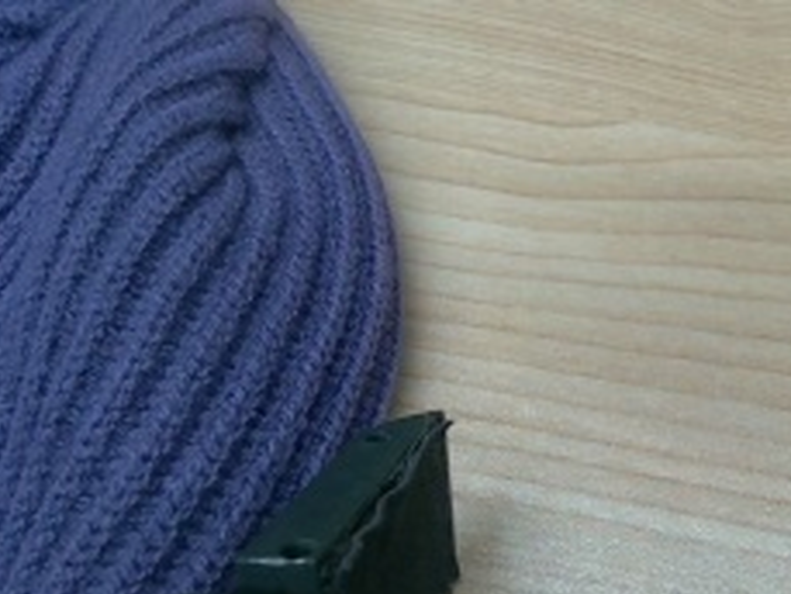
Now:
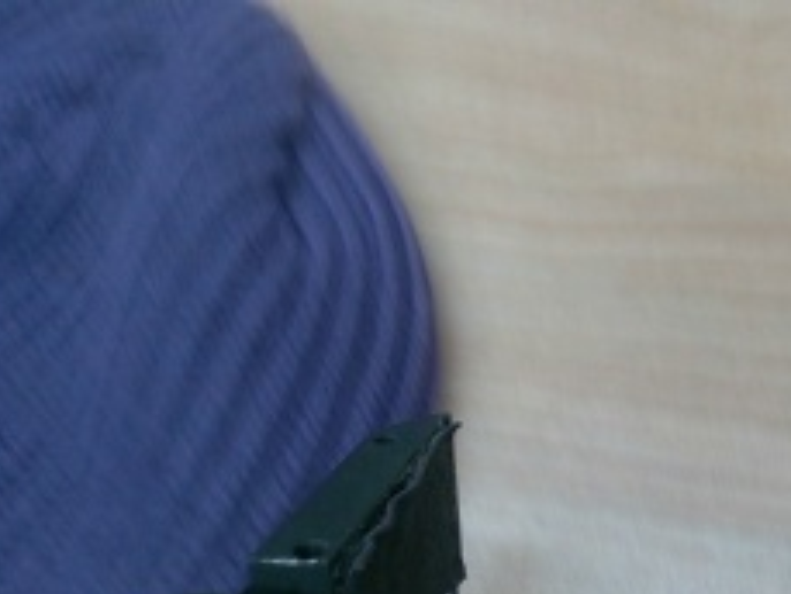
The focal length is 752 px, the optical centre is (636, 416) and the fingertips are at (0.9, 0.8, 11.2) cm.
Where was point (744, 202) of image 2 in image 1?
[746, 167]
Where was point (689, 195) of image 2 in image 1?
[686, 159]
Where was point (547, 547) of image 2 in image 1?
[516, 534]
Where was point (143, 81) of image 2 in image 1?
[92, 21]
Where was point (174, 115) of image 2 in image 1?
[121, 55]
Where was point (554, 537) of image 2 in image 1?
[523, 524]
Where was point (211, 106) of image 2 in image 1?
[161, 47]
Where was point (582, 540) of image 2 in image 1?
[554, 528]
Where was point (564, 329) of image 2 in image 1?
[544, 301]
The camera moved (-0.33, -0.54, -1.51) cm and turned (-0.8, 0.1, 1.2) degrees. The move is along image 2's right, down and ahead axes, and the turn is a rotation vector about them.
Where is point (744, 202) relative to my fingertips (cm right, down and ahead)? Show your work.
Same point in image 1: (746, 167)
Lens distortion: small
Without the rotation = (746, 167) rotated by (0.8, -0.1, -1.2) degrees = (740, 153)
Disparity in y = 153 - 202 = -49 px
Pixels from centre = 153 - 416 = -263 px
Depth = (focal length * move down - pixels from centre * move ahead) / disparity = (752 * (-0.54) - (-263) * (-1.51)) / (-49) = (-406.08 - 397.13) / (-49) = -803.21 / (-49) = 16.4 cm
Right of the camera = (x - centre x) * depth / focal length = (744 - 636) * 16.4 / 752 = 2.4 cm
Down from the camera = (y - centre y) * depth / focal length = (202 - 416) * 16.4 / 752 = -4.7 cm
From the fingertips = (right, down, depth) - fingertips = (2.4, -4.7, 16.4) - (0.9, 0.8, 11.2) = (1.5, -5.5, 5.2) cm
Between the fingers? no
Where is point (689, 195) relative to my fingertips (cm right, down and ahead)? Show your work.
Same point in image 1: (686, 159)
Lens distortion: small
Without the rotation = (686, 159) rotated by (0.8, -0.1, -1.2) degrees = (679, 146)
Disparity in y = 146 - 195 = -49 px
Pixels from centre = 146 - 416 = -270 px
Depth = (focal length * move down - pixels from centre * move ahead) / disparity = (752 * (-0.54) - (-270) * (-1.51)) / (-49) = (-406.08 - 407.7) / (-49) = -813.78 / (-49) = 16.6 cm
Right of the camera = (x - centre x) * depth / focal length = (689 - 636) * 16.6 / 752 = 1.2 cm
Down from the camera = (y - centre y) * depth / focal length = (195 - 416) * 16.6 / 752 = -4.9 cm
From the fingertips = (right, down, depth) - fingertips = (1.2, -4.9, 16.6) - (0.9, 0.8, 11.2) = (0.3, -5.7, 5.4) cm
Between the fingers? no
